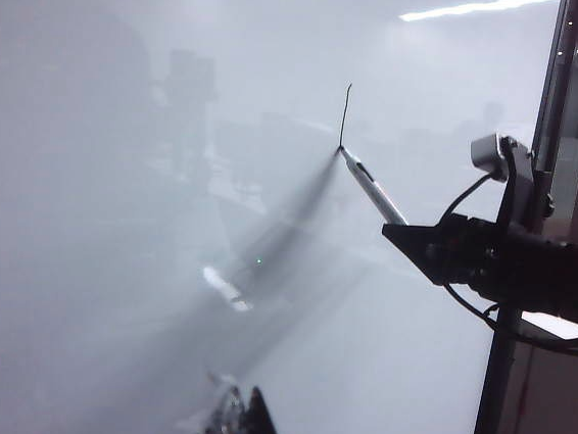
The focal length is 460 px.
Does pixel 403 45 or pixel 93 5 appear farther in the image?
pixel 403 45

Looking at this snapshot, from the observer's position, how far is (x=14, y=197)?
31.8 cm

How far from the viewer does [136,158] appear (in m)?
0.36

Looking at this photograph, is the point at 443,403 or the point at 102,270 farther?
the point at 443,403

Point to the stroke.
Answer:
(344,116)

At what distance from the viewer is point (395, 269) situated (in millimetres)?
567

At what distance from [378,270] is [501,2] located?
1.137 feet

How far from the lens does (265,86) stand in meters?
0.41

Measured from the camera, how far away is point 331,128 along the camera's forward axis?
0.46 meters

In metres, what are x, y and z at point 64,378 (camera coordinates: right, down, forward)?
(-0.180, 0.129, 0.372)

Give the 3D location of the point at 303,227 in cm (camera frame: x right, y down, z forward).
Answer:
(1.5, 1.0, 47.3)

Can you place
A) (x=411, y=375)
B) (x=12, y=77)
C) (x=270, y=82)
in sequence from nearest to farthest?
(x=12, y=77), (x=270, y=82), (x=411, y=375)

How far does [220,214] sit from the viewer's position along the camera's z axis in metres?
0.42

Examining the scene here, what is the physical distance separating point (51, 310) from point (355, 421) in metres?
0.41

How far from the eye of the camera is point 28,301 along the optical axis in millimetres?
344

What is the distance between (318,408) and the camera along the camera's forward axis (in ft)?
1.83

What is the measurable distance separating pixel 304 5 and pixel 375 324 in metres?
0.37

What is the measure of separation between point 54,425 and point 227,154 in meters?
0.26

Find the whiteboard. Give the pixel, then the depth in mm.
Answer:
[105,228], 358 mm
